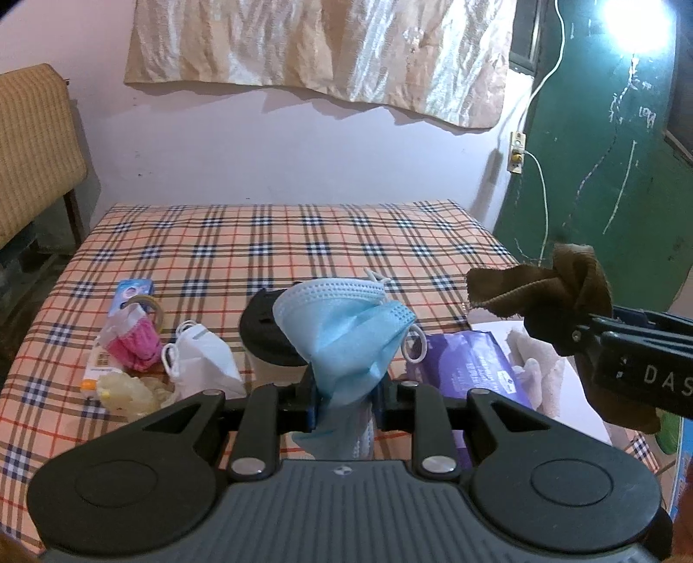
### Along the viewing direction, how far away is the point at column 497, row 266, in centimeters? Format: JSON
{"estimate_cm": 57}

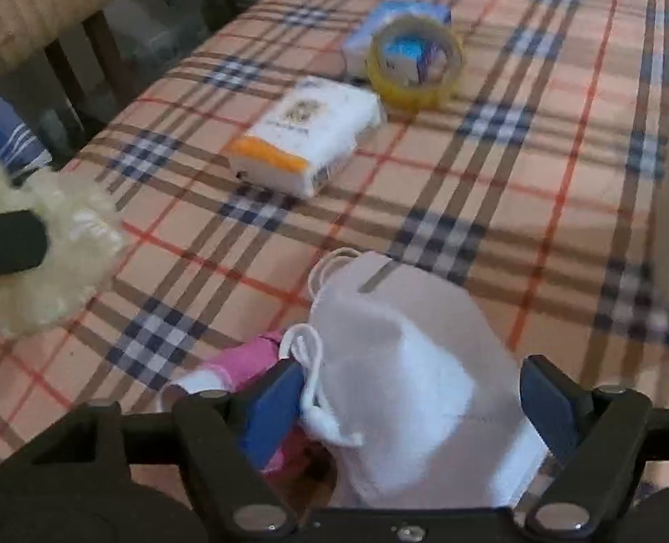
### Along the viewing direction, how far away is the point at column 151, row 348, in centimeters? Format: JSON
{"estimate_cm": 22}

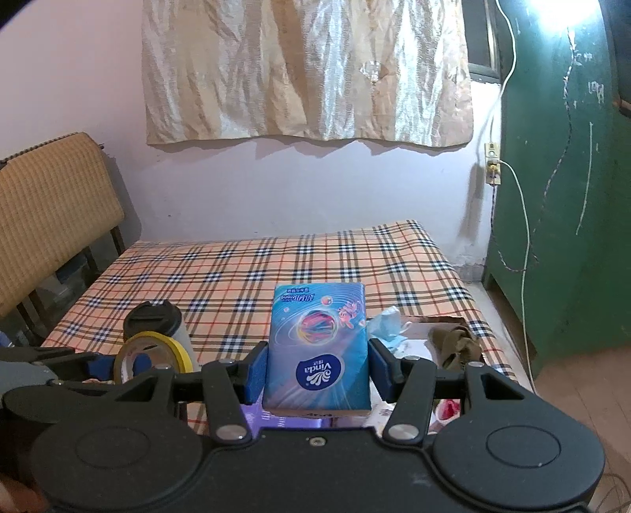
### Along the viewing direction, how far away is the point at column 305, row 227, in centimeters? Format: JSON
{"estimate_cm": 116}

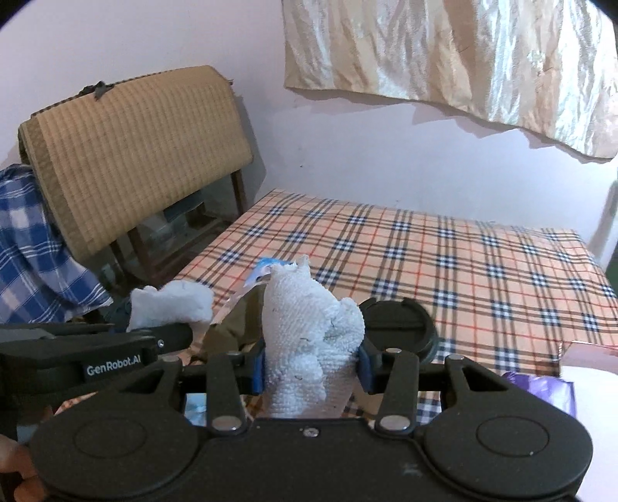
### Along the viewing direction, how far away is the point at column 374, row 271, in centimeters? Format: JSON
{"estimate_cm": 47}

